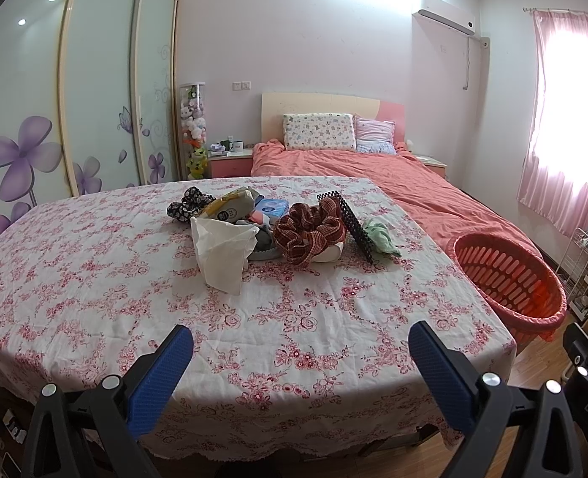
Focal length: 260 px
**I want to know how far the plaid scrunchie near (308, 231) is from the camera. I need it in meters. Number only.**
0.322

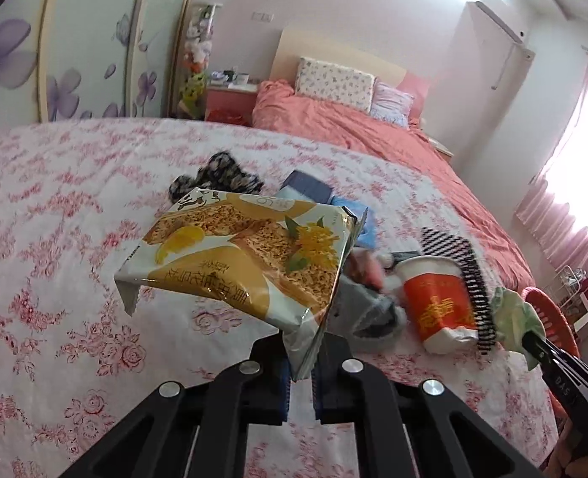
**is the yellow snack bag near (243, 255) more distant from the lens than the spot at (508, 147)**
Nope.

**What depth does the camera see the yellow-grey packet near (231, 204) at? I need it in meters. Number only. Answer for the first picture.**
0.347

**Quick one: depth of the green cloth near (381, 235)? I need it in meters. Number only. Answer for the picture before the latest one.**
0.338

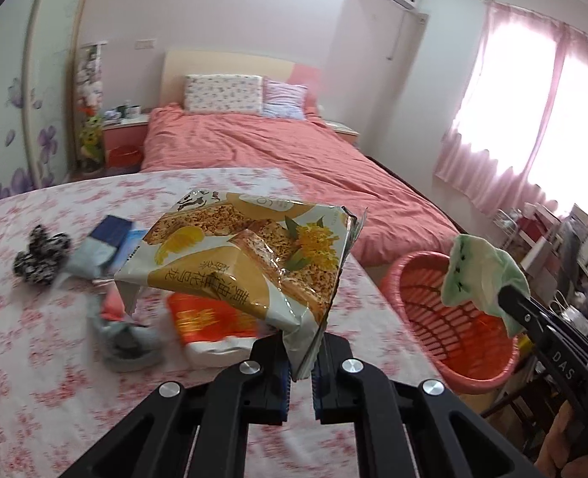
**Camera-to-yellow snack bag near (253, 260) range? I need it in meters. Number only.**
0.091

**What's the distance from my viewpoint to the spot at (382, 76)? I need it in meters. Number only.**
2.577

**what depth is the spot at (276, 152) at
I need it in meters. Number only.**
1.428

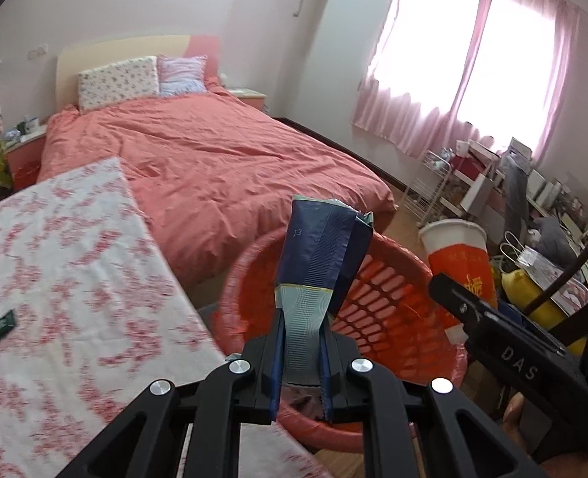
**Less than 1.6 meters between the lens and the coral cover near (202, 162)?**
Yep.

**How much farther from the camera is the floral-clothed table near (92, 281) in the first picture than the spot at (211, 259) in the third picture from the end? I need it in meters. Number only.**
0.194

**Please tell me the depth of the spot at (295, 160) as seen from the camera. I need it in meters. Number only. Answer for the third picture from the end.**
0.386

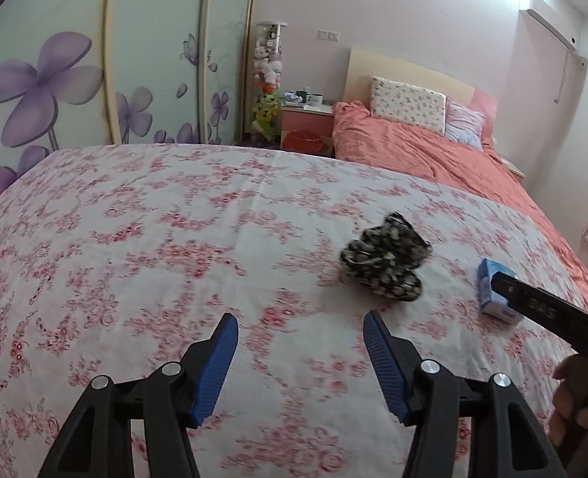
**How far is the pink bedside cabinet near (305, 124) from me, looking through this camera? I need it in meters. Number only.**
1.920

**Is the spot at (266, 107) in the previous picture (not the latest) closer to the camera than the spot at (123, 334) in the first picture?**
Nope.

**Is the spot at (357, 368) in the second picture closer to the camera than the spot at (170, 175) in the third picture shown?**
Yep.

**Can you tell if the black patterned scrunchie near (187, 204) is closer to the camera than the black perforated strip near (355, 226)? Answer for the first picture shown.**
Nope.

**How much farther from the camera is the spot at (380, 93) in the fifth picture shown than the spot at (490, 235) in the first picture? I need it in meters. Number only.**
1.317

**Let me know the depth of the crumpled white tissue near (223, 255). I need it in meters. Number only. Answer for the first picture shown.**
0.284

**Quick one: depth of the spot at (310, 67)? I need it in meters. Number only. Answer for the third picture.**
2.196

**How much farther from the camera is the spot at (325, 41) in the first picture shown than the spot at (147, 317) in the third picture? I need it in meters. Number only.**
1.844

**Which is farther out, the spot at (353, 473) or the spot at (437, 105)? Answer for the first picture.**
spot at (437, 105)

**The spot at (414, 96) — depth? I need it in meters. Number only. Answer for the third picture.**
2.508

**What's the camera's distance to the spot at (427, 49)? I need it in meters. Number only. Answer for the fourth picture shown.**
1.591

